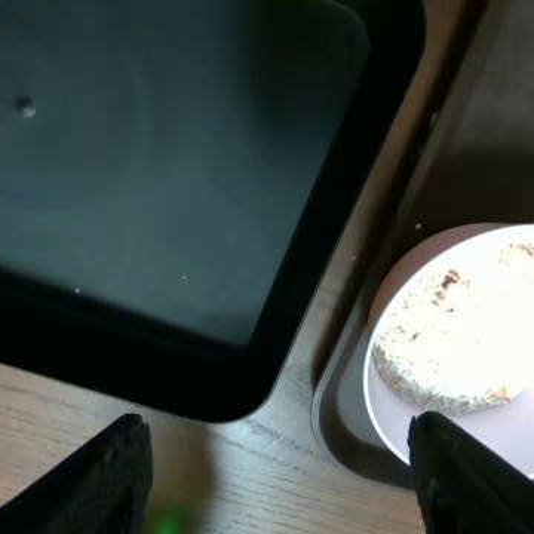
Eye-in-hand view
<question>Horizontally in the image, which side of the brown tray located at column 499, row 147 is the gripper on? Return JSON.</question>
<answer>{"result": "left"}</answer>
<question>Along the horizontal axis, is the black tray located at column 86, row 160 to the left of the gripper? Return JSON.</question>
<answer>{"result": true}</answer>
